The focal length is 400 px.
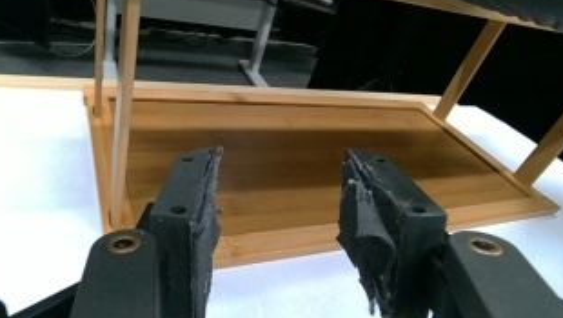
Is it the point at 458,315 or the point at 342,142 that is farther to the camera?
the point at 342,142

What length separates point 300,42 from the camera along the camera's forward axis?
2.717 meters

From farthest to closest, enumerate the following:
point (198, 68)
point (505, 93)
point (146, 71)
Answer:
point (198, 68)
point (146, 71)
point (505, 93)

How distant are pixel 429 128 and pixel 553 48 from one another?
94.5 cm

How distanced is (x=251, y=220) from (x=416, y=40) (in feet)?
5.174

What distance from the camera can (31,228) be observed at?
237 millimetres

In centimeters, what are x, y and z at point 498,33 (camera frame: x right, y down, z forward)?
(25.1, -14.6, 48.4)

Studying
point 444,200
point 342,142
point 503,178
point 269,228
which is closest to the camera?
point 269,228

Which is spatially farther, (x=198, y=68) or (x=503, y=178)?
(x=198, y=68)

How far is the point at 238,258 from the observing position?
0.263 m

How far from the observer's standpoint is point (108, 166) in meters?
0.291

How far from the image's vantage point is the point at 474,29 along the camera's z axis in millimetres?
1493

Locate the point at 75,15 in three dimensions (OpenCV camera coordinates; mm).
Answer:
(-1033, -720, 1882)

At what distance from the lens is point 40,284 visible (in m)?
0.210

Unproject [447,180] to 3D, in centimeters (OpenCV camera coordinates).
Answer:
(17.6, 2.3, 44.0)

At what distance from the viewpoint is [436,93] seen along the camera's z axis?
1.644m

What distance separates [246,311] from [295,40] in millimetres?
2625

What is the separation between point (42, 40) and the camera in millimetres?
1535

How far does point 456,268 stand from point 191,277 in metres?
0.047

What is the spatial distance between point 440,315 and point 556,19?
0.101 meters

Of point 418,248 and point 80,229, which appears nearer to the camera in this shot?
point 418,248

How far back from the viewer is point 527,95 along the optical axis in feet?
4.212

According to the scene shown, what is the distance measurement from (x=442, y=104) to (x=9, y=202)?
514 mm
